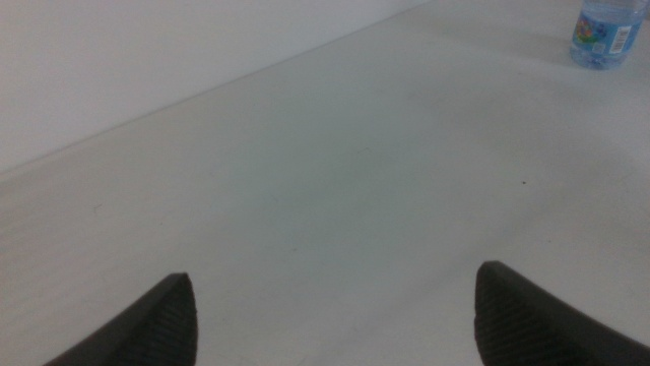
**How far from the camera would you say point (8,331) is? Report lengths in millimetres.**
380 millimeters

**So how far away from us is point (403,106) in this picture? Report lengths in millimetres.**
548 millimeters

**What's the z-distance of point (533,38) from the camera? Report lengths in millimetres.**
628 millimeters

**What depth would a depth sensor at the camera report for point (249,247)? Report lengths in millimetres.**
418 millimeters

